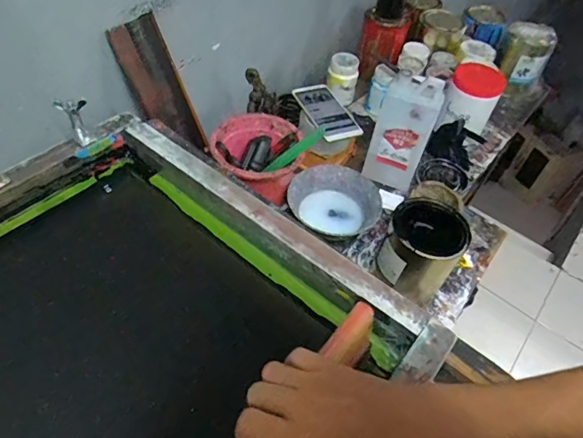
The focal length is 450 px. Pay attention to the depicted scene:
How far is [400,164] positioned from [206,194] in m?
0.42

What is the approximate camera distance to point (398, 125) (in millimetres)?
768

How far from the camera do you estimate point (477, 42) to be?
1.05 meters

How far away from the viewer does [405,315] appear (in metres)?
0.45

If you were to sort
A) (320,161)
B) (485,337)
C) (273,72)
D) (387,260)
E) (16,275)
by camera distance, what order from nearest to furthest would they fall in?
(16,275) < (387,260) < (320,161) < (273,72) < (485,337)

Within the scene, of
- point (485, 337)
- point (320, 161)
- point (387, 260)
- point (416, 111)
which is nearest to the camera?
point (387, 260)

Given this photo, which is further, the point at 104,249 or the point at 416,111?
the point at 416,111

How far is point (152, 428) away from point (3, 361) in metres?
0.16

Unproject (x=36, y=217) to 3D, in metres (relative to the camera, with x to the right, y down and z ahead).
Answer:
(-0.309, -0.002, 0.540)

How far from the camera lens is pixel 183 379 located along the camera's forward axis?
1.454 ft

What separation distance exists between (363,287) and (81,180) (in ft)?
1.26

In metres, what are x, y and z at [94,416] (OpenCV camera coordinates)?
(-0.178, 0.179, 0.404)

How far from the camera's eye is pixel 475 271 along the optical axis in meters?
0.76

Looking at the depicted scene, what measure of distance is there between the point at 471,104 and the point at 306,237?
58.5 centimetres

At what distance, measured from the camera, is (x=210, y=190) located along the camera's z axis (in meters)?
0.54

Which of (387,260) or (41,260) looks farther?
(387,260)

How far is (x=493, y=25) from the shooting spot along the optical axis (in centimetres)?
107.4

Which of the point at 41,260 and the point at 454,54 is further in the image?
the point at 454,54

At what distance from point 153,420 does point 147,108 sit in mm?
498

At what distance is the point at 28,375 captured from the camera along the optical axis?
16.46 inches

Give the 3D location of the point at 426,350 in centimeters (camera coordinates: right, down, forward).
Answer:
(12.7, 12.3, 41.9)

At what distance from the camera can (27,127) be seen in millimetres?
652

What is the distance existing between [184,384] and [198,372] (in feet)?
0.06
